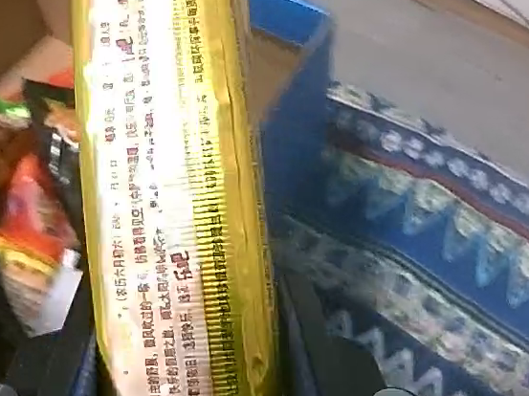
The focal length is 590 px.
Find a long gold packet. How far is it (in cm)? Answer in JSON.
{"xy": [182, 195], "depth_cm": 9.9}
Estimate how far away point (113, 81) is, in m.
0.10
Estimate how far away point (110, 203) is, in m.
0.10
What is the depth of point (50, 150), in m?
0.28
